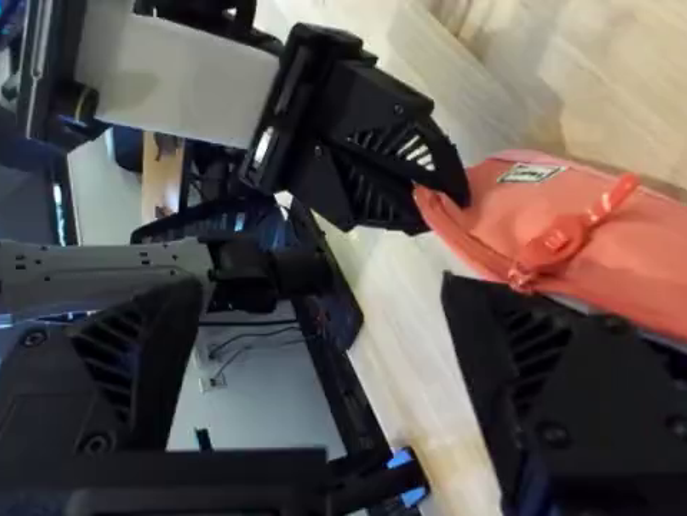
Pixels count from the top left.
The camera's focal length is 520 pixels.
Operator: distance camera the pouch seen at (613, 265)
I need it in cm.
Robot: 22 centimeters
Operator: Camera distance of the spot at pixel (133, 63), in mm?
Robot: 255 millimeters
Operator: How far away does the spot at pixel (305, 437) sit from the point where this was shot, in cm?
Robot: 255 centimeters
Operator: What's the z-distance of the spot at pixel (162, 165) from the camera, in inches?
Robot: 72 inches
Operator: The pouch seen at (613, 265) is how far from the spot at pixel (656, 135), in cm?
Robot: 10 centimeters
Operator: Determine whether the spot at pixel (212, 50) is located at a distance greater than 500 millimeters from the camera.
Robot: no
